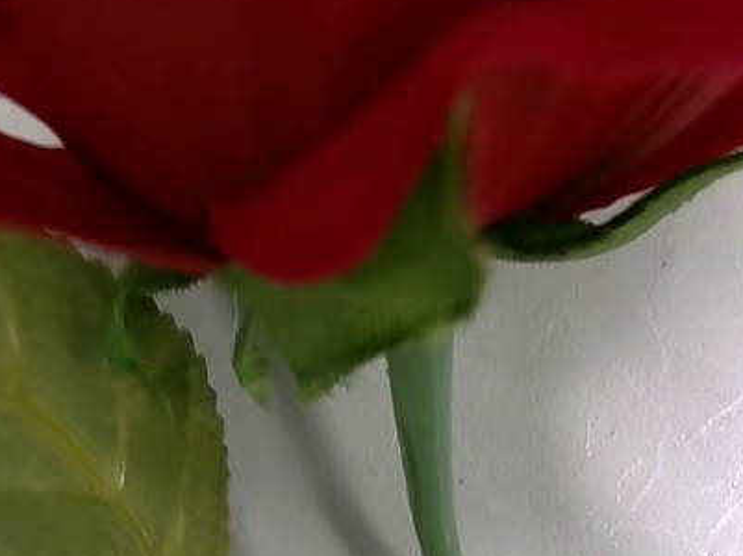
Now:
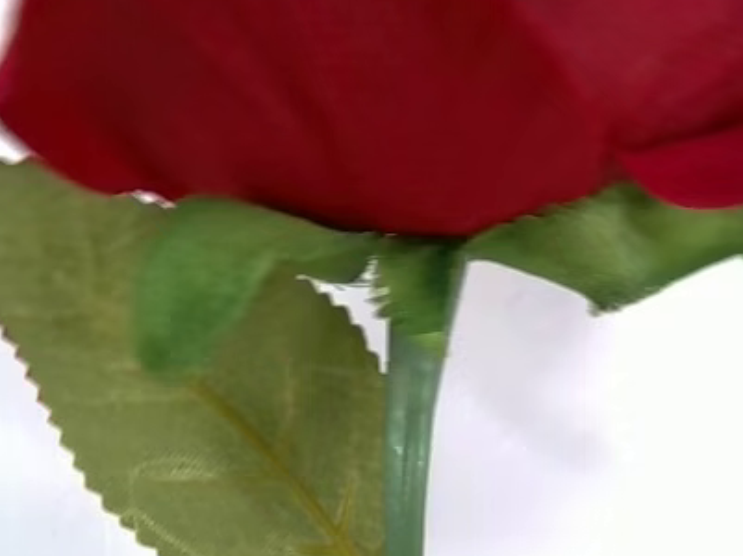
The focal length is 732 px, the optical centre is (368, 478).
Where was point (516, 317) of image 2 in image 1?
out of view
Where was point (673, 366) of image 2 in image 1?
out of view
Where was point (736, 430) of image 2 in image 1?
out of view
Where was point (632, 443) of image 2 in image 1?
out of view
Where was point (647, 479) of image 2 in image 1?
out of view
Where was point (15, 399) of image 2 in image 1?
out of view
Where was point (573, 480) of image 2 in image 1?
out of view
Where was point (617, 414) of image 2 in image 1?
out of view
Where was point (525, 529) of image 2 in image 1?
out of view
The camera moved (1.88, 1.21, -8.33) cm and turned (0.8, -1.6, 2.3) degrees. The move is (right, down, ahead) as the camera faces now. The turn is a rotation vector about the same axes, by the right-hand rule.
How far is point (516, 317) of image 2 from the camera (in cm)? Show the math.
Match in image 1: out of view, so can't triangulate
Depth ≈ 17.0 cm
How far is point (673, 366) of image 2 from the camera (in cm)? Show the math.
Match in image 1: out of view, so can't triangulate
Depth ≈ 16.9 cm
